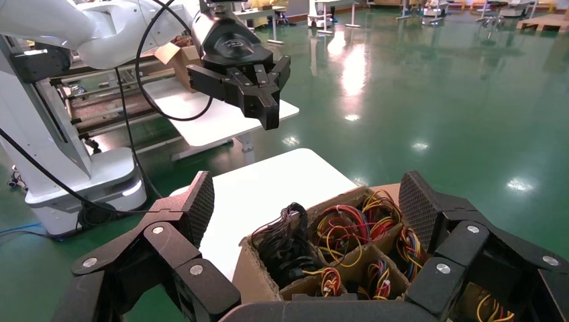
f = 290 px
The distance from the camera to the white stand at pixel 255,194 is 0.938 metres.
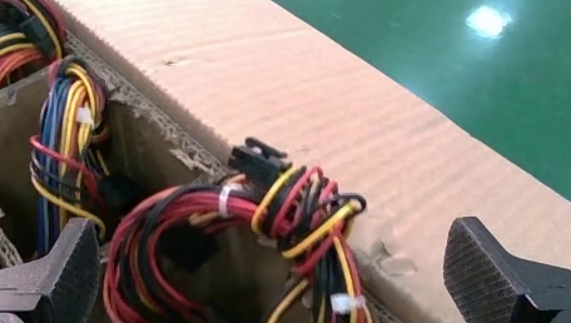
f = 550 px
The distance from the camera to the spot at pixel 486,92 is 1.606 metres.
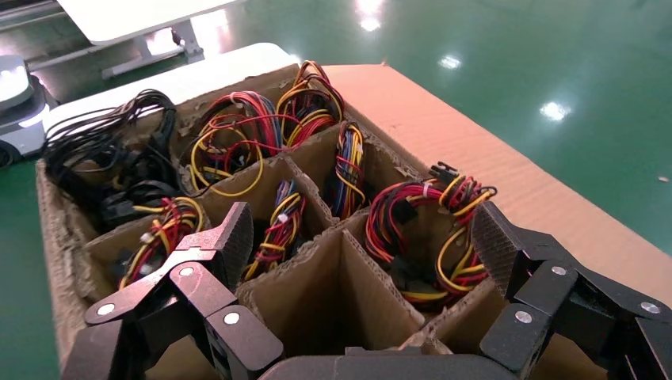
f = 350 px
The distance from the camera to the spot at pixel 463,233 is 0.261 metres.
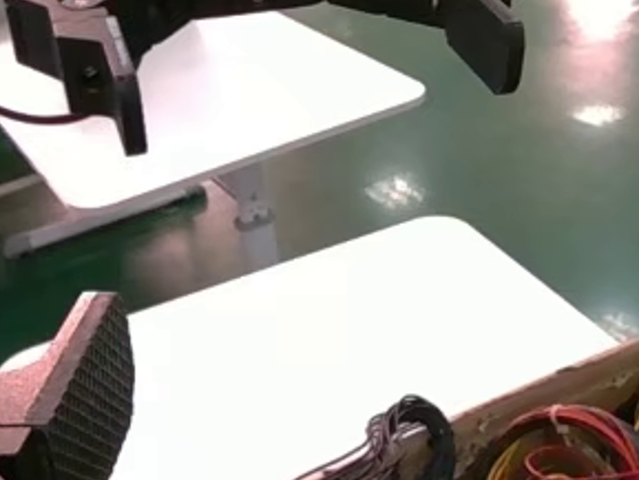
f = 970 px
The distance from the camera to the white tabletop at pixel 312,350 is 0.954 metres.
